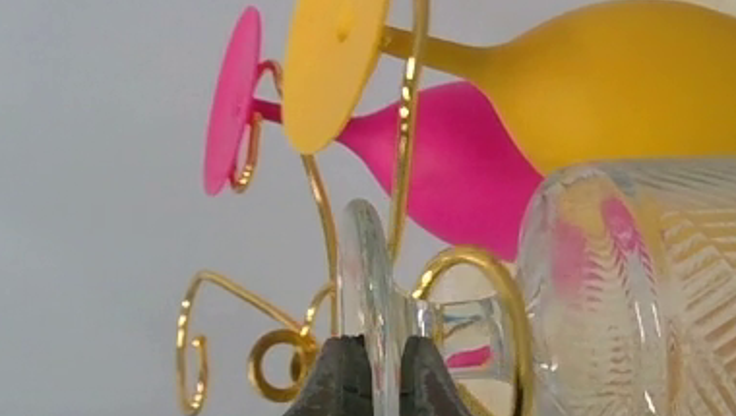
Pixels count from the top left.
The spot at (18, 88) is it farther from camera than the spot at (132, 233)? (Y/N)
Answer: N
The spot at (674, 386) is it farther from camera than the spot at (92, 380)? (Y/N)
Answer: N
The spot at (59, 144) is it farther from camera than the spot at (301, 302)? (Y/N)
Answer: N
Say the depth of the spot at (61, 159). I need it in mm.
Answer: Approx. 630 mm
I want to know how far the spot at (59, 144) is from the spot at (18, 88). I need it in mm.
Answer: Approx. 54 mm
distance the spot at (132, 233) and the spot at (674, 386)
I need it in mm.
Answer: Approx. 608 mm
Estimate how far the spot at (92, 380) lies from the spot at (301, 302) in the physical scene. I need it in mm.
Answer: Approx. 216 mm
